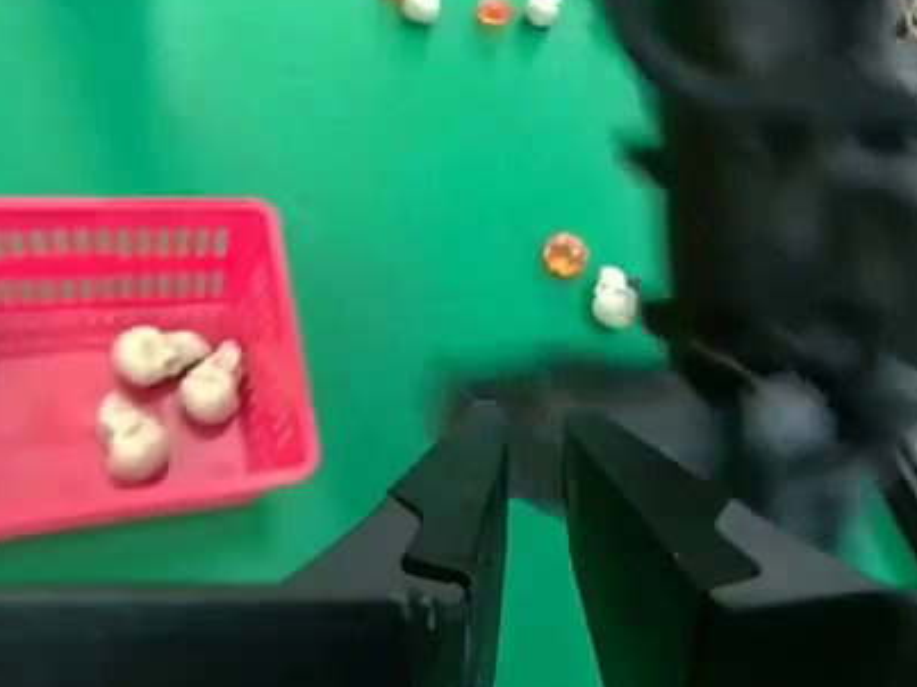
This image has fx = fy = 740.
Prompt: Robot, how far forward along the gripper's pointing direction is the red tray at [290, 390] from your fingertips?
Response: ~133 mm.

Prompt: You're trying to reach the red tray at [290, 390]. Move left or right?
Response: Left.

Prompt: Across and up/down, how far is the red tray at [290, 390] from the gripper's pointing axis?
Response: Left 72 mm / down 59 mm.

